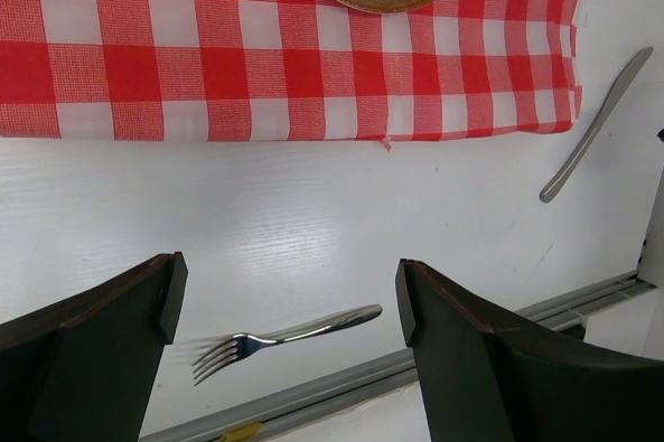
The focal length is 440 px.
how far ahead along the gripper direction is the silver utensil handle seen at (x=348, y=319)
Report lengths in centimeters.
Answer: 11.1 cm
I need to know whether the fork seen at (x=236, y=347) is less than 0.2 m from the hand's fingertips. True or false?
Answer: false
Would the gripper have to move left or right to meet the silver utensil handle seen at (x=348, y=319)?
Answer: right
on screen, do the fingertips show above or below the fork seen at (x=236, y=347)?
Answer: above
